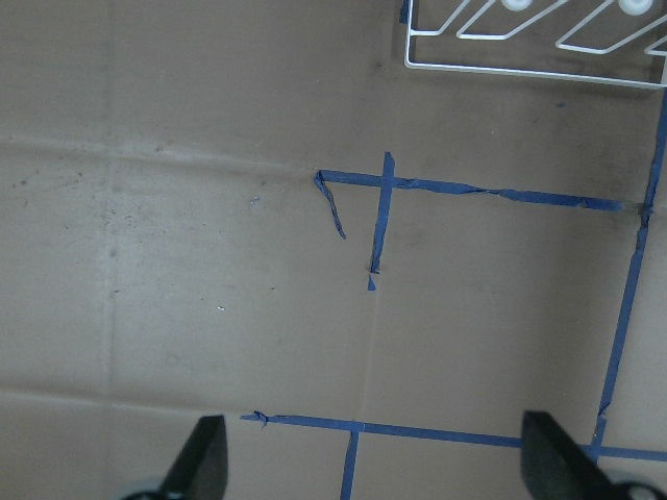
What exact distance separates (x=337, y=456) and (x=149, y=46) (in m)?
0.42

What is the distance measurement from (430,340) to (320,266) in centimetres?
12.6

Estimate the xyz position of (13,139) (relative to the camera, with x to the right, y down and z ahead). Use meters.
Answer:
(-0.289, -0.100, 0.432)

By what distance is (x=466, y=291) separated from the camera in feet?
1.48

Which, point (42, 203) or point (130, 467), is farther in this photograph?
point (130, 467)

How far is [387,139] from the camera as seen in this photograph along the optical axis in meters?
0.43

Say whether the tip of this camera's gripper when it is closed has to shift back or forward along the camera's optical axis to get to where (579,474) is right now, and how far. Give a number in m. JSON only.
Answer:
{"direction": "back", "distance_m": 0.049}

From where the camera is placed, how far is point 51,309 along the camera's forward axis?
18.04 inches

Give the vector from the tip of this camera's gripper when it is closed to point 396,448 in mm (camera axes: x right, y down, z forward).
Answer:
(48, 138, 318)

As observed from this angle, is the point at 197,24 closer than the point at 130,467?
Yes

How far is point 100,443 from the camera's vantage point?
1.578ft

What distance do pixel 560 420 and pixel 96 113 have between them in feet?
1.70

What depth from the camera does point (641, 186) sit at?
43.4 centimetres

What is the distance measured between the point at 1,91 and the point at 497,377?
0.52 m

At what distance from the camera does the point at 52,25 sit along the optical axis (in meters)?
0.41

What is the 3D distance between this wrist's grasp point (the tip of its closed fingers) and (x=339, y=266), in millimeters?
292

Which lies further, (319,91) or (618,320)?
(618,320)

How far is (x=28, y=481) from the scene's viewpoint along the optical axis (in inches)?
19.25

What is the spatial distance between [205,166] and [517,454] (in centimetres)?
40.7

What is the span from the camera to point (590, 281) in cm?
44.9

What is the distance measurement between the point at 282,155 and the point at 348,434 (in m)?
0.28

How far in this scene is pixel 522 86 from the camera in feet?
1.38

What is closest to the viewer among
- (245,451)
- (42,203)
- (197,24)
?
(197,24)

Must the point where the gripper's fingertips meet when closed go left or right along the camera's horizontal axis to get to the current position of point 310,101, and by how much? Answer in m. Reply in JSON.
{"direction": "left", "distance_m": 0.034}

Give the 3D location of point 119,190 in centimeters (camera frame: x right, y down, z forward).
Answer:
(-19.6, -5.4, 43.9)

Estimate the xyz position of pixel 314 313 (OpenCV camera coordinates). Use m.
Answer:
(-0.020, 0.059, 0.456)

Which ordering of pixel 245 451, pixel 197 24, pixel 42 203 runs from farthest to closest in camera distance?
pixel 245 451 → pixel 42 203 → pixel 197 24
